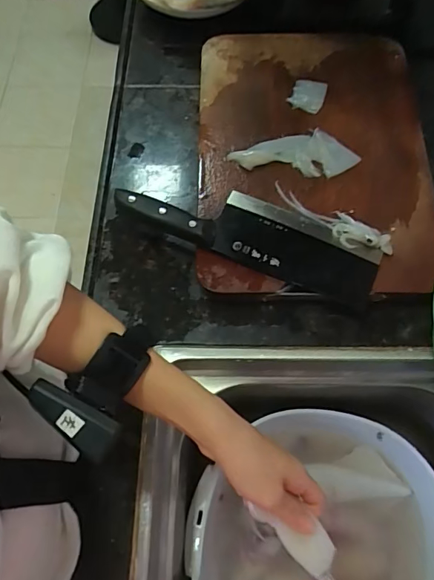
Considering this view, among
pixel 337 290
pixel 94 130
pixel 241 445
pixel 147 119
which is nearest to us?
pixel 241 445

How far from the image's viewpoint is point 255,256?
1.530 ft

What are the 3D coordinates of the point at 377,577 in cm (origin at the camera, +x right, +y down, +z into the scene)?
(18.9, 33.8, 50.8)

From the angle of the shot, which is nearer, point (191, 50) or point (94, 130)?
point (191, 50)

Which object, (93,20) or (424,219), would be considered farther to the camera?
(93,20)

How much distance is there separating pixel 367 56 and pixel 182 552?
2.163 ft

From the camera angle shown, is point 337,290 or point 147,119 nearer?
point 337,290

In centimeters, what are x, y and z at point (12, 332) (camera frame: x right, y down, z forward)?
(-12.8, 2.6, 28.0)

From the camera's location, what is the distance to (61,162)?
4.810ft

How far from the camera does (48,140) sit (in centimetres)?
150.7

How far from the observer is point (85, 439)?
1.027 ft

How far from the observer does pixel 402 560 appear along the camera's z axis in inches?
19.80

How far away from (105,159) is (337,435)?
0.45 meters

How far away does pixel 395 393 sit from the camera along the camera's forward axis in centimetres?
50.6

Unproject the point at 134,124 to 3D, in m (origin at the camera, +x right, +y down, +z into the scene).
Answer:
(-0.107, -0.215, 0.579)

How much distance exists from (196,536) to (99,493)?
14.5cm

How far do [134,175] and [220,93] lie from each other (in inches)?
5.98

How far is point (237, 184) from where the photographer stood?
1.668ft

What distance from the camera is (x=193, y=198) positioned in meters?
0.54

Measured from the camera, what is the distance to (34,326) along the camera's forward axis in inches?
11.13

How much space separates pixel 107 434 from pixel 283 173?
349 mm

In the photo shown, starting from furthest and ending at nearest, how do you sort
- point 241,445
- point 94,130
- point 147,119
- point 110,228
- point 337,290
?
point 94,130
point 147,119
point 110,228
point 337,290
point 241,445

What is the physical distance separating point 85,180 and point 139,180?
0.96 meters
